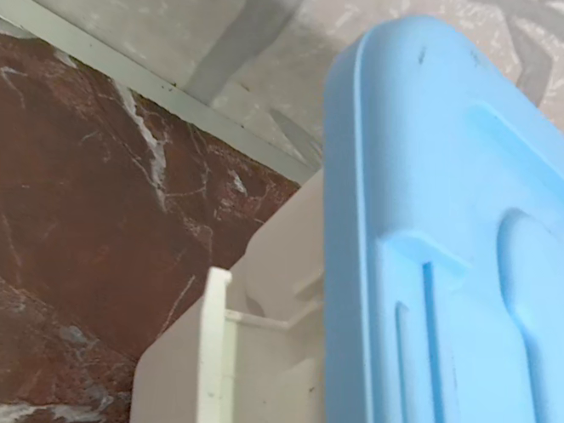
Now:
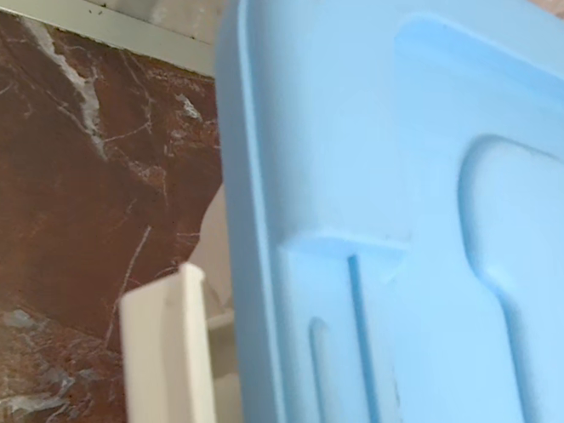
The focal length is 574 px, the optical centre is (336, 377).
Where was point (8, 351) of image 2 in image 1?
[60, 362]
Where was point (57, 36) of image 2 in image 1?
[139, 100]
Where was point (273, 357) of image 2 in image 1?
moved
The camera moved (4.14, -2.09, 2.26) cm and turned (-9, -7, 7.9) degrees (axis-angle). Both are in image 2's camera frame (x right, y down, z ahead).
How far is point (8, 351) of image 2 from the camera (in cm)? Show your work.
Match in image 1: (60, 362)
Lens distortion: small
Without the rotation = (60, 362) rotated by (9, 7, -7.9) degrees = (134, 306)
Disparity in x = 134 - 8 = 126 px
Pixels from centre = 134 - 336 = -202 px
Depth = (focal length · move right - pixels from centre · move ahead) / disparity = (574 · 4.14 - (-202) · 2.26) / 126 = (2376.36 - (-456.52)) / 126 = 2832.88 / 126 = 22.5 cm
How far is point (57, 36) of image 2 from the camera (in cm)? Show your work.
Match in image 1: (139, 100)
Lens distortion: small, but non-square pixels can throw off triangulation
Depth ≈ 26.6 cm
